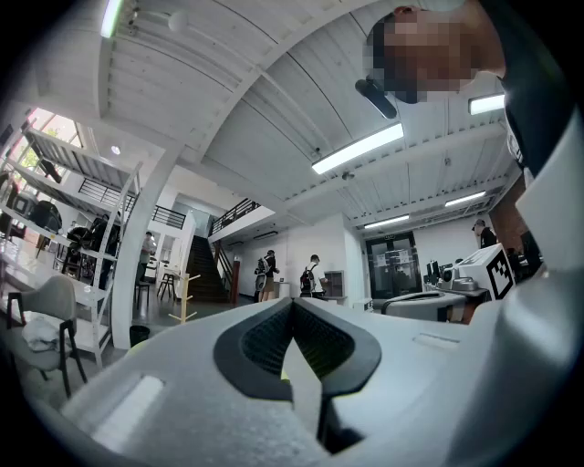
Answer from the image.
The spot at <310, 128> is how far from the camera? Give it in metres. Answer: Around 1.67m
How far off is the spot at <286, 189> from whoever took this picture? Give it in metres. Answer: Around 3.04m
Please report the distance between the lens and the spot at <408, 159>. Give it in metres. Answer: Around 1.79m
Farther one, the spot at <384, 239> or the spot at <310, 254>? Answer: The spot at <384, 239>
